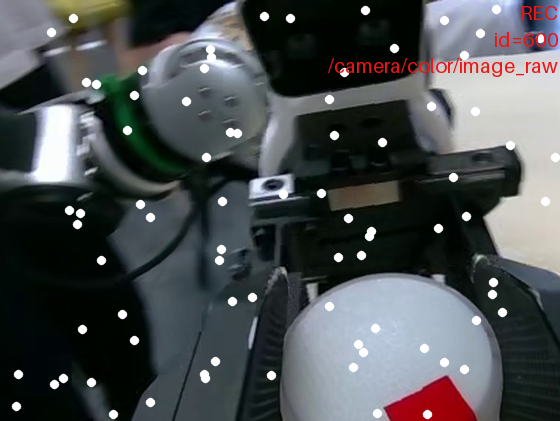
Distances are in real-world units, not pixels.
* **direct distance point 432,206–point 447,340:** 65mm
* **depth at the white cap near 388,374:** 79mm
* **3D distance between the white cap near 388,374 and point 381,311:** 12mm
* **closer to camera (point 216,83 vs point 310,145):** Point 310,145
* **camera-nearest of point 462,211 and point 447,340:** Point 447,340
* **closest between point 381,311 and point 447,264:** Point 381,311
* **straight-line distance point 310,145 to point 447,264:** 51mm
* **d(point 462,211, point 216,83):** 139mm
